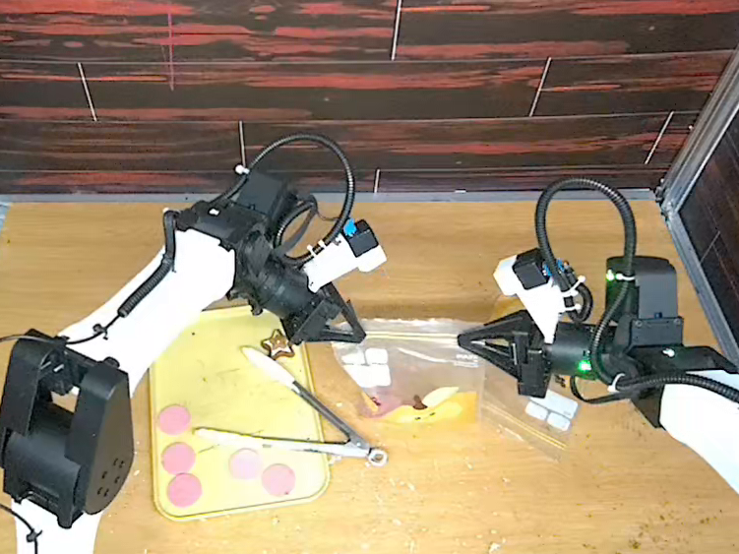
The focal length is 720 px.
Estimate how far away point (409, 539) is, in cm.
86.6
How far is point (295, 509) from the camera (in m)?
0.89
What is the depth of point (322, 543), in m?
0.88
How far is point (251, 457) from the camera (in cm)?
93.0
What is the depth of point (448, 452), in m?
0.93
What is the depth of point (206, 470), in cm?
92.7
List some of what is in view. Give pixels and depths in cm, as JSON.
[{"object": "metal tongs", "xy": [347, 445], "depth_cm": 91.2}]
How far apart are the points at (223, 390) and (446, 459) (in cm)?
30.9
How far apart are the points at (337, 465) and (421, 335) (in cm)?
21.5
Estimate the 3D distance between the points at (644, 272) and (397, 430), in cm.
38.4
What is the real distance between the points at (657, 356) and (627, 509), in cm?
33.9
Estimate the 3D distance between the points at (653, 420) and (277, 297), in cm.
37.5
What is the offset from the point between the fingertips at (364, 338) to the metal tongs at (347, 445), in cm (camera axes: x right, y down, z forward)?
-1.5, 14.1, 6.4
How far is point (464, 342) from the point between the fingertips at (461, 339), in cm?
0.7
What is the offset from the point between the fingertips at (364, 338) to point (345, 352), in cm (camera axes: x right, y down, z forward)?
-2.2, 1.7, 0.3
